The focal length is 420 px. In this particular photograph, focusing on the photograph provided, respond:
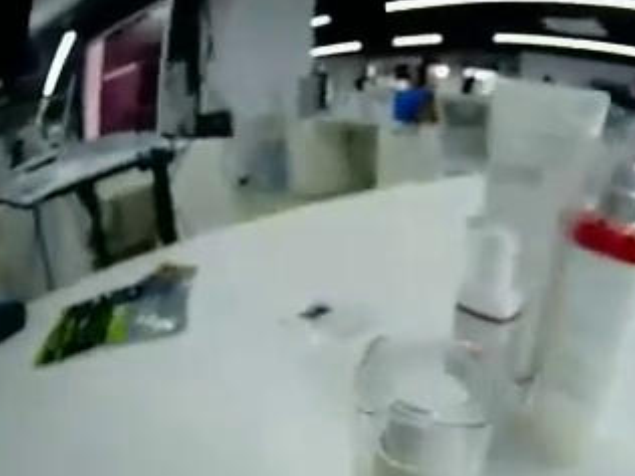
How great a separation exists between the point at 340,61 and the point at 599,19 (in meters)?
2.992

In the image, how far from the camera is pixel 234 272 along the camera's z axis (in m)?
0.460

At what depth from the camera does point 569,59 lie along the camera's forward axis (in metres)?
3.976

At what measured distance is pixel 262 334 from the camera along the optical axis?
33.0cm

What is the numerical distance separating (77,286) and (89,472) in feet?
1.094

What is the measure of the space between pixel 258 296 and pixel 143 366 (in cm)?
13.2

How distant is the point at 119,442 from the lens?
22.2cm

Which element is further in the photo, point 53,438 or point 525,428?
point 53,438

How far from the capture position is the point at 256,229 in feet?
1.978

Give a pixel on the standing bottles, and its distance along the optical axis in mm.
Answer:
(559, 306), 167 mm

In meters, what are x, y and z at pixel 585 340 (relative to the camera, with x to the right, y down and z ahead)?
(0.115, 0.041, 0.154)

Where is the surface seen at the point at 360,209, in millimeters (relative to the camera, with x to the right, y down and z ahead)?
(66, -44, 668)

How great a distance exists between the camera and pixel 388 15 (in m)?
4.668

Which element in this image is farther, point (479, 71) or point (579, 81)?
point (479, 71)

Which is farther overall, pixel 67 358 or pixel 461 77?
pixel 461 77

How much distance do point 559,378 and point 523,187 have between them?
3.64 inches

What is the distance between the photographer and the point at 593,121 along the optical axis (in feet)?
0.507

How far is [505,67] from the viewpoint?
443.6 centimetres
